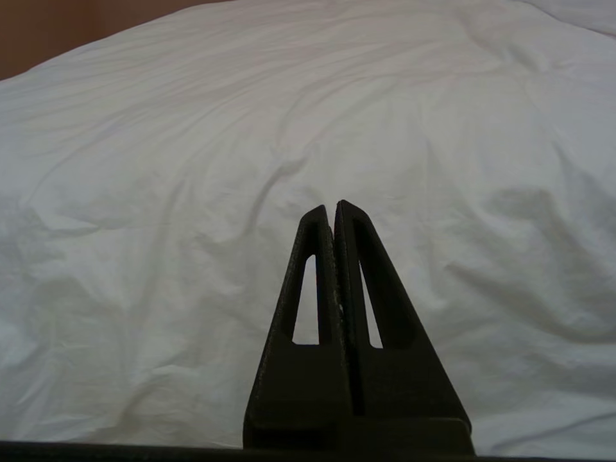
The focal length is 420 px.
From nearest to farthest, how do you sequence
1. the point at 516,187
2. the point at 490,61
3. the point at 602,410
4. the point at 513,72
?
the point at 516,187, the point at 602,410, the point at 513,72, the point at 490,61

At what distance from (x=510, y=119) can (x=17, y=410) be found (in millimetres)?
669

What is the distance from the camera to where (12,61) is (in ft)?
5.945

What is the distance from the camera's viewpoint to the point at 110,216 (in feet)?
1.502

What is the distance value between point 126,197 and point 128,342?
0.161 m

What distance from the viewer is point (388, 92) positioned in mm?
510

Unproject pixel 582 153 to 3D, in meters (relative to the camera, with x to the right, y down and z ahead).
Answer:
(0.273, -0.077, 0.422)

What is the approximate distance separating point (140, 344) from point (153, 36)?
36.75 inches

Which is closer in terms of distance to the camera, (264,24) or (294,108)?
(294,108)

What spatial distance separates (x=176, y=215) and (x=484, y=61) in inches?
19.90

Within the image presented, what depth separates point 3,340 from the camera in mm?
477

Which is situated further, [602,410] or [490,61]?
[490,61]

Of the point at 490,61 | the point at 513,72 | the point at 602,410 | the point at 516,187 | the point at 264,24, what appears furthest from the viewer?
the point at 264,24

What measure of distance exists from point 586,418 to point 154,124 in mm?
619

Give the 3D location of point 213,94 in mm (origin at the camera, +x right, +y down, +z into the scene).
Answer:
(-138, -200, 608)

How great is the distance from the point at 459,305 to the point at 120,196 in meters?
0.386

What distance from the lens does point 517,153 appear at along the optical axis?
0.435 meters

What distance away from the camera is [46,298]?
46.3 centimetres

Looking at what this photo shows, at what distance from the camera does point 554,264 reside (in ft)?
1.398

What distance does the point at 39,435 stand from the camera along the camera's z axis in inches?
19.77

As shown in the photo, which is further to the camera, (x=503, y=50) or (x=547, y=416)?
(x=503, y=50)

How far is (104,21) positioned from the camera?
95.99 inches

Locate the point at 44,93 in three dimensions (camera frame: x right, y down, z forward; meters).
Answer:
(-0.443, -0.231, 0.688)
